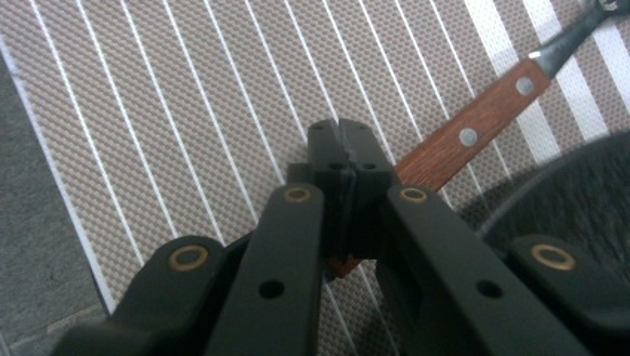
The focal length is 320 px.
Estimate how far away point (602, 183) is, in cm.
10.1
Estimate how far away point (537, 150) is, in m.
0.117
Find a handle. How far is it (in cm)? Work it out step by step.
Position in the image: (434, 162)
Opposite edges: (460, 113), (488, 143)
Size in the image = √((488 − 460)² + (143 − 113)²) = 41 px
Actual size ≈ 1.3 cm
Distance = focal length × actual size ÷ size in the image = 320 × 1.3 ÷ 41 = 10.1 cm
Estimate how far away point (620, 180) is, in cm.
10.2
